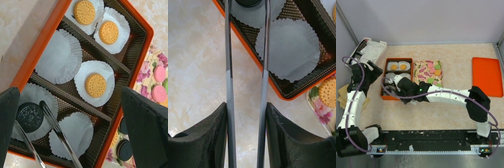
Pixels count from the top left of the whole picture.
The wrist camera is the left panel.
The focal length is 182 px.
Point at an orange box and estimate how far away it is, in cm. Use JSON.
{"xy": [44, 34], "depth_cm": 28.9}
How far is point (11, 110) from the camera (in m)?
0.130
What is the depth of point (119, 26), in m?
0.398
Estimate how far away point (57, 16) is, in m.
0.284
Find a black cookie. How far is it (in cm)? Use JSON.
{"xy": [29, 117], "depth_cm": 27.6}
